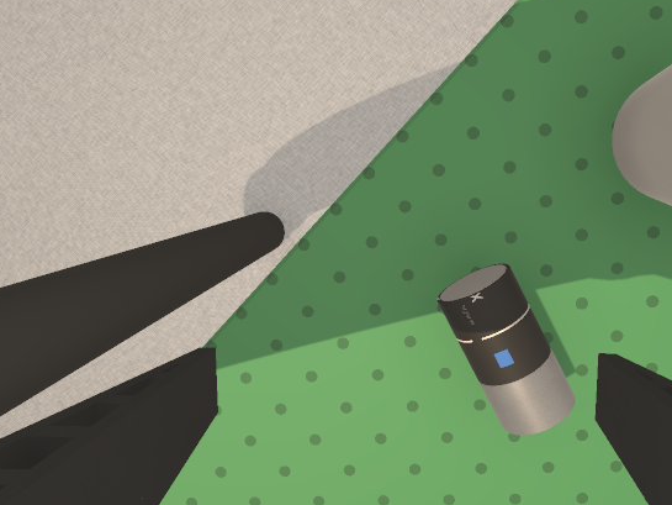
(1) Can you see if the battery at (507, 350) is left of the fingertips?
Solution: No
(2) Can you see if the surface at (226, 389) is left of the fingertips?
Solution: Yes
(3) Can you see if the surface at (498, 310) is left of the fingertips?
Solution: No
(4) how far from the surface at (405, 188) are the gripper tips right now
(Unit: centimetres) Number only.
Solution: 10.7
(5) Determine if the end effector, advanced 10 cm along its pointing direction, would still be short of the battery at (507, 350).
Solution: No
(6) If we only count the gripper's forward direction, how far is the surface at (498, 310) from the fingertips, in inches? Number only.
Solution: 2.5
